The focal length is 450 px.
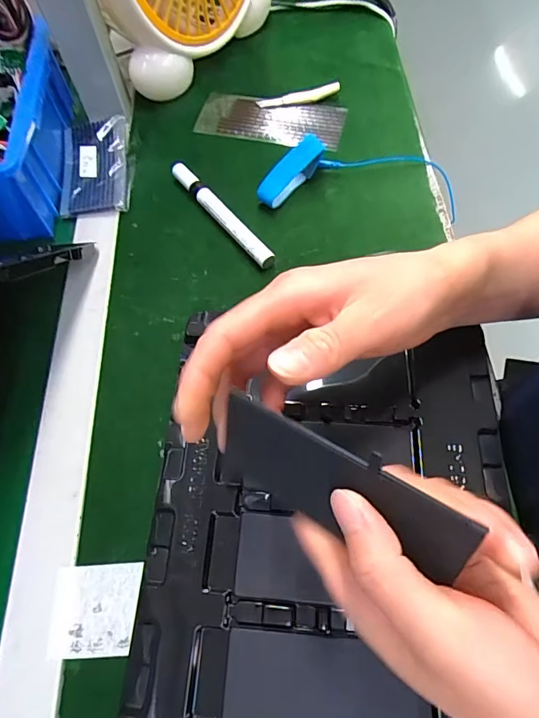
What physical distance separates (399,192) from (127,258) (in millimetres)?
255

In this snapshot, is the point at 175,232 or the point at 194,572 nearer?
the point at 194,572

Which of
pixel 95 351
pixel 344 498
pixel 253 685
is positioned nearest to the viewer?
pixel 344 498

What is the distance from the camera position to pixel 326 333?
7.59 inches

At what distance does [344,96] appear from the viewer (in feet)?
1.538

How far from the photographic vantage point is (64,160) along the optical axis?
1.434 feet

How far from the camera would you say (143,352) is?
0.354m

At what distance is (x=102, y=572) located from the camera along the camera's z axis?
0.288m

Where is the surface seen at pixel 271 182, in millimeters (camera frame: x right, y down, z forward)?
(1, -156, 396)

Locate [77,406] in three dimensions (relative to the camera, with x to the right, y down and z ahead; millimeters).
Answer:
(-144, 35, 336)

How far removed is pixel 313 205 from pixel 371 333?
0.254 m

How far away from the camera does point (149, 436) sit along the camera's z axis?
0.324m

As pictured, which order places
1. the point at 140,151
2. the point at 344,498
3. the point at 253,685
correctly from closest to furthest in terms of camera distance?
the point at 344,498 < the point at 253,685 < the point at 140,151

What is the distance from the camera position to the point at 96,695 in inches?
10.24

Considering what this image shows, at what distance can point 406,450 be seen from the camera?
0.298 metres

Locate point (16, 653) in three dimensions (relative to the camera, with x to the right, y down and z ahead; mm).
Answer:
(-152, 177, 269)

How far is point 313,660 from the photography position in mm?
245

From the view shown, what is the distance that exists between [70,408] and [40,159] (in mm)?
230

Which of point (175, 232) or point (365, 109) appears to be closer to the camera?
point (175, 232)

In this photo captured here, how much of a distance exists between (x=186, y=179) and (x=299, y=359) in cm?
30.0

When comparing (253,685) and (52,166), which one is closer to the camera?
(253,685)

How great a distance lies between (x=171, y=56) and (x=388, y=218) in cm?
27.3

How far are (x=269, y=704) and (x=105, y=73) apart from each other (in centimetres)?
51.3
